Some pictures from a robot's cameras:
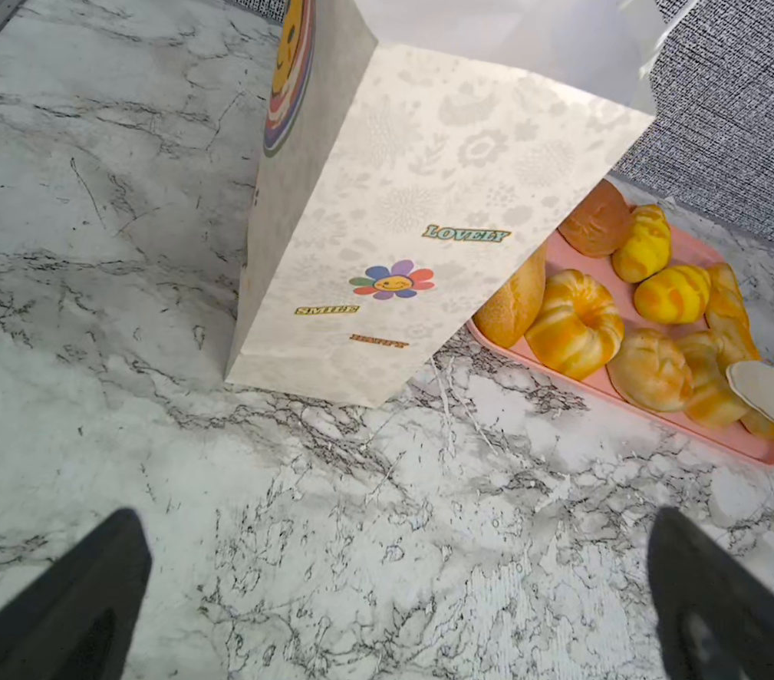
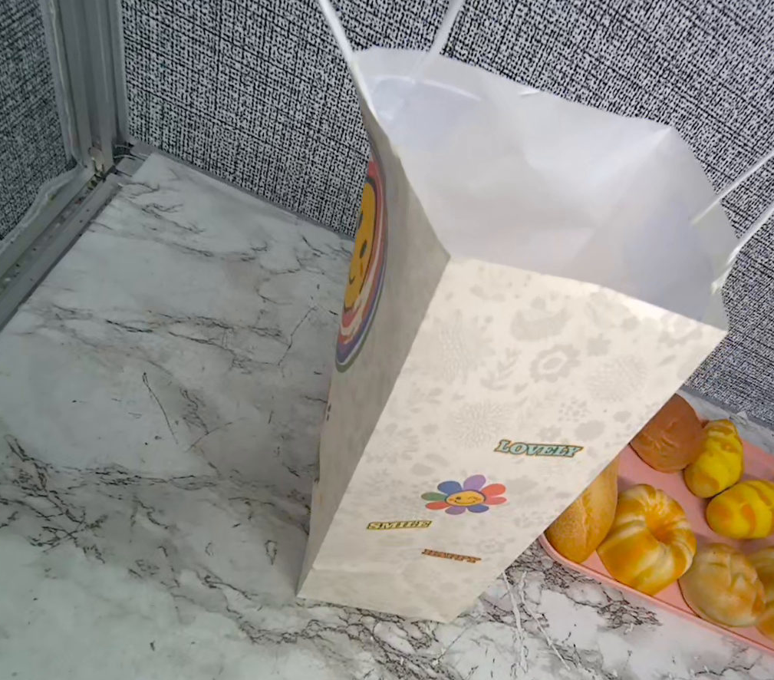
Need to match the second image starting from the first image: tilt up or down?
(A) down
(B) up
B
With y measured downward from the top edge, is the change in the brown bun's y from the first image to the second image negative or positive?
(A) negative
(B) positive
B
